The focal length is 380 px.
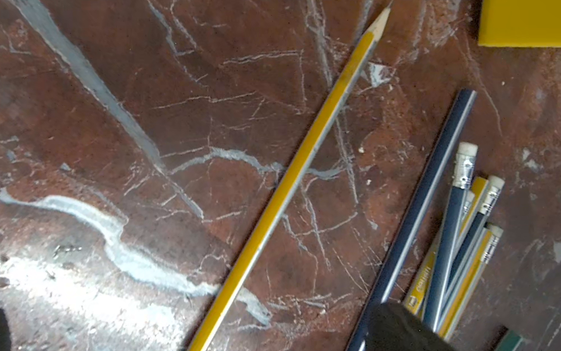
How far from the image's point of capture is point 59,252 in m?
0.131

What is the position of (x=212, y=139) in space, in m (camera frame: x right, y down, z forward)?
(-0.028, -0.014, 0.150)

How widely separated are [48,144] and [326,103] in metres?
0.113

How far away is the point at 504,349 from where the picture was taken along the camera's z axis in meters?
0.268

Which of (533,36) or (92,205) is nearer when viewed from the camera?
(92,205)

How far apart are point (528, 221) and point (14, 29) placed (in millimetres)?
276

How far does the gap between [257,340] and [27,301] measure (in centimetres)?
10.2

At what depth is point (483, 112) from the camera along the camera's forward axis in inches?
8.60

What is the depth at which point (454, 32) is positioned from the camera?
19.6 cm

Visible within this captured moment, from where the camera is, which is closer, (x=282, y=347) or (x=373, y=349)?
(x=373, y=349)

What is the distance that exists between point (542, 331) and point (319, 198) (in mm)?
187

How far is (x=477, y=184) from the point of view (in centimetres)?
22.5

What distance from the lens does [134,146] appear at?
0.442 feet

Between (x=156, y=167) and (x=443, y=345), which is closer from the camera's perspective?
(x=443, y=345)

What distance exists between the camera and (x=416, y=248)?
8.66 inches

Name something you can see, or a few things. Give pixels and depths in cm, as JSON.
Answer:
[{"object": "lone yellow pencil", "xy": [286, 189], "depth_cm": 16.8}]

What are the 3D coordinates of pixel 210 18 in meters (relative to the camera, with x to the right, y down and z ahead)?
(-0.027, -0.056, 0.136)

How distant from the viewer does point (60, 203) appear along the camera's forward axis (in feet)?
0.416
